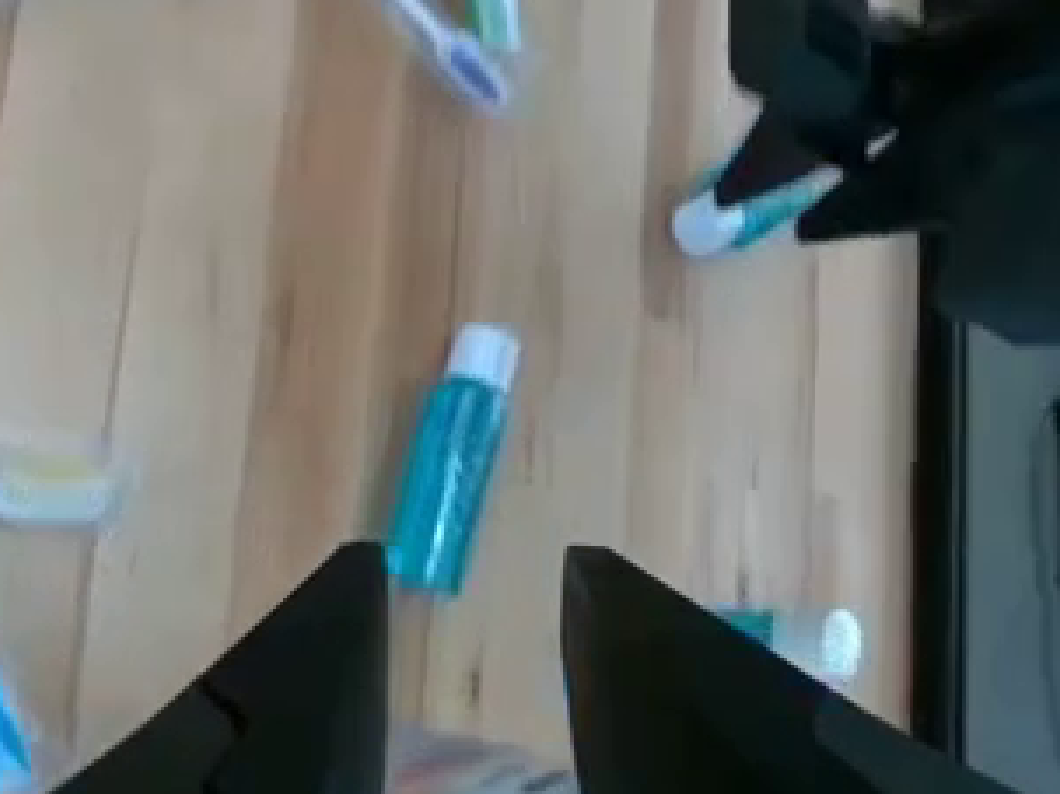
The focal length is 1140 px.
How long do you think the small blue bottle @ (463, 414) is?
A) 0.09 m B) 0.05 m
A
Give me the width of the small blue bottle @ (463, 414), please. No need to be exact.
0.03 m
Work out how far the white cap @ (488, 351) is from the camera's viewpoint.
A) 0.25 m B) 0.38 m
B
